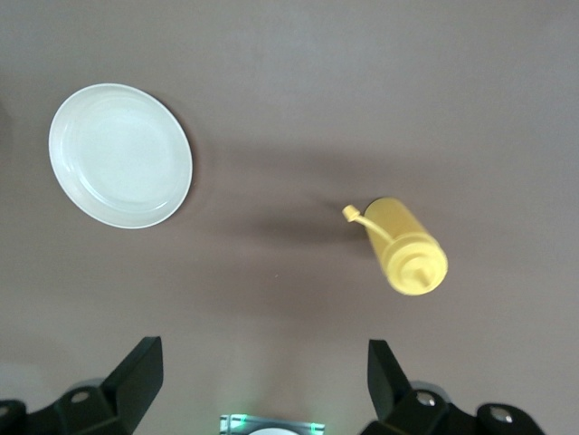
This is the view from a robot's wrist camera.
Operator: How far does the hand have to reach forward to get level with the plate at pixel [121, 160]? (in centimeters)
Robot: I'd say 35.0 cm.
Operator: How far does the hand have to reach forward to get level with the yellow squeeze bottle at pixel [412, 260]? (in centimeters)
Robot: I'd say 18.7 cm.
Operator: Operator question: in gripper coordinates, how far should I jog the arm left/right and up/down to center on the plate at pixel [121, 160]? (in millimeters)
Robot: It's 229 mm left and 103 mm up.
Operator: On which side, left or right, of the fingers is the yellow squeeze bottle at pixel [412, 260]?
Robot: Easy: right.
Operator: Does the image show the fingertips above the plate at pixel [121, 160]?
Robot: No.
